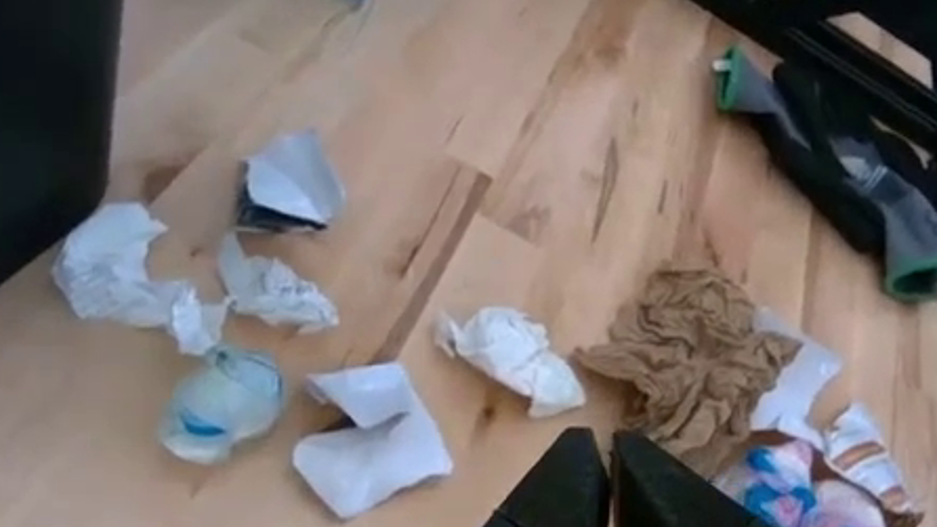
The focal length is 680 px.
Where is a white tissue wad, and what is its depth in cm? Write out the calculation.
Position in the image: (360, 462)
Edge pixels: (295, 463), (423, 404)
Span in pixels = √((423 − 295)² + (463 − 404)²) = 141 px
True span ≈ 5.9 cm
Distance = focal length × true span ÷ span in pixels = 680 × 5.9 ÷ 141 = 28.5 cm
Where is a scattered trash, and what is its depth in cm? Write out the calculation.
Position in the image: (225, 406)
Edge pixels: (179, 454), (270, 357)
Span in pixels = √((270 − 179)² + (454 − 357)²) = 133 px
True span ≈ 4.7 cm
Distance = focal length × true span ÷ span in pixels = 680 × 4.7 ÷ 133 = 24.0 cm
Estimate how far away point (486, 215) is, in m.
0.391
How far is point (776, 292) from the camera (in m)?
0.464
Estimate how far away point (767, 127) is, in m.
0.542
